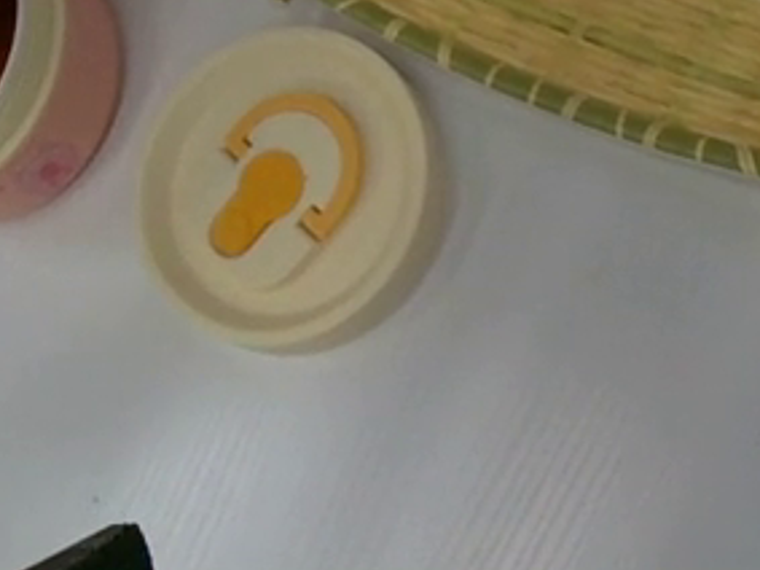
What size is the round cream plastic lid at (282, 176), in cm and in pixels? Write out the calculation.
Real size ≈ 11.6 cm
Endpoints: (262, 35), (308, 348)
Size in the image = √((308 - 262)² + (348 - 35)²) = 316 px
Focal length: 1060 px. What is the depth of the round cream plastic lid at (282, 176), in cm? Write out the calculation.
Distance = focal length · real size / size in the image = 1060 · 11.6 / 316 = 38.9 cm
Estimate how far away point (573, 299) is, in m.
0.352
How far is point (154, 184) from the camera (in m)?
0.383
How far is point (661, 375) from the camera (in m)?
0.341
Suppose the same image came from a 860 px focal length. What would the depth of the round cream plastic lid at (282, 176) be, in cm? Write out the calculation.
Distance = focal length · real size / size in the image = 860 · 11.6 / 316 = 31.6 cm
